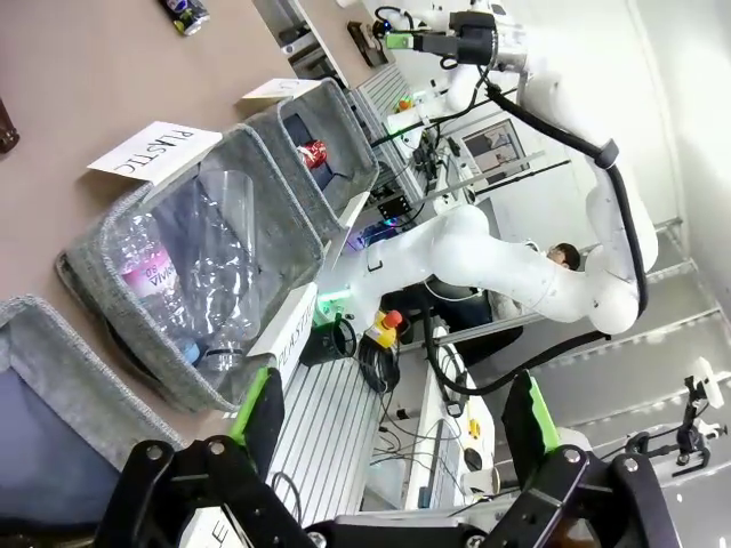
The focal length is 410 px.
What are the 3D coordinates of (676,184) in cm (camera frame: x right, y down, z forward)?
(272.3, -84.1, 282.9)

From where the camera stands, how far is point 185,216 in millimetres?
479

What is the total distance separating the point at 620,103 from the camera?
2659 millimetres

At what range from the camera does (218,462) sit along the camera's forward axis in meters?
0.089

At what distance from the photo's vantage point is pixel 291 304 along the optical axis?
0.505 metres

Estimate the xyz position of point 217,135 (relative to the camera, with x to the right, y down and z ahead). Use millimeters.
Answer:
(-167, -163, 426)

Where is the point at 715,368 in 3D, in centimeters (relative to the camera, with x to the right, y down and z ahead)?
(245.2, 61.7, 210.2)

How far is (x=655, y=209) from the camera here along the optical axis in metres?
3.067

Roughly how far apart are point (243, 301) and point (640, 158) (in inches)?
140.48

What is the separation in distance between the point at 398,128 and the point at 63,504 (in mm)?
1884

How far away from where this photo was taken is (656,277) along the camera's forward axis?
2912mm

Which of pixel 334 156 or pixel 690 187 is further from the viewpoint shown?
pixel 690 187

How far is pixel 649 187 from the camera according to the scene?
2974 mm

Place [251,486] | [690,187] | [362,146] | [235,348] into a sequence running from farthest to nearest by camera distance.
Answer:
[690,187] > [362,146] > [235,348] > [251,486]

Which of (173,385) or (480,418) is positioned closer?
(173,385)

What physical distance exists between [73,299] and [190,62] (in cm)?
43.0

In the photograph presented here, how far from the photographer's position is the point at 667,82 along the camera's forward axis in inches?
90.03

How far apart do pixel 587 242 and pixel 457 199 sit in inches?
67.58

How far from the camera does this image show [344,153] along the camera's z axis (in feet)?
2.757

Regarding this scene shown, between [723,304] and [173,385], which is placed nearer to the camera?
[173,385]

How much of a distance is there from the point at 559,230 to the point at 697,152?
1381 millimetres

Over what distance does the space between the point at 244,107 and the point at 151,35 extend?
0.687ft

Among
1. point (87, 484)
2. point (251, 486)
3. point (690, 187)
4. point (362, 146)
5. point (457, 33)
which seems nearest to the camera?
point (251, 486)
